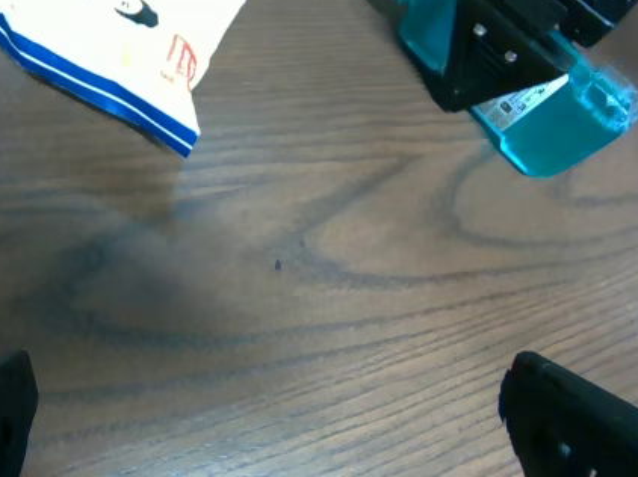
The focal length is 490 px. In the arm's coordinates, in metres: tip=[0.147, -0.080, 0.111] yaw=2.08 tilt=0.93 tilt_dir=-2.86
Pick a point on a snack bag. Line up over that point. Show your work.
Snack bag: at (109, 8)
Spot straight below the gripper: (179, 407)
Offset right in the image ≈ -0.047 m
Offset up in the image ≈ 0.137 m
Image right, in the arm's axes = (cos(yaw), sin(yaw)) = (cos(2.08), sin(2.08)) = (-0.487, 0.873)
Image up, in the arm's axes = (-sin(yaw), cos(yaw)) = (-0.873, -0.487)
Move = offset right × image right + offset up × image up = -0.047 × (-0.487, 0.873) + 0.137 × (-0.873, -0.487) = (-0.097, -0.108) m
Goal = tip + move = (0.147, -0.080) + (-0.097, -0.108) = (0.050, -0.188) m
Distance to move = √((-0.097)² + (-0.108)²) = 0.145 m
Already lined up (within 0.02 m)? 0.145 ≥ 0.02, so no
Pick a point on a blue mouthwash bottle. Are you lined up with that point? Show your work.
Blue mouthwash bottle: at (551, 123)
Spot straight below the gripper: (179, 407)
Offset right in the image ≈ 0.190 m
Offset up in the image ≈ 0.150 m
Image right, in the arm's axes = (cos(yaw), sin(yaw)) = (cos(2.08), sin(2.08)) = (-0.487, 0.873)
Image up, in the arm's axes = (-sin(yaw), cos(yaw)) = (-0.873, -0.487)
Move = offset right × image right + offset up × image up = 0.190 × (-0.487, 0.873) + 0.150 × (-0.873, -0.487) = (-0.223, 0.093) m
Goal = tip + move = (0.147, -0.080) + (-0.223, 0.093) = (-0.076, 0.013) m
Distance to move = √((-0.223)² + 0.093²) = 0.242 m
Lined up (within 0.02 m)? 0.242 ≥ 0.02, so no
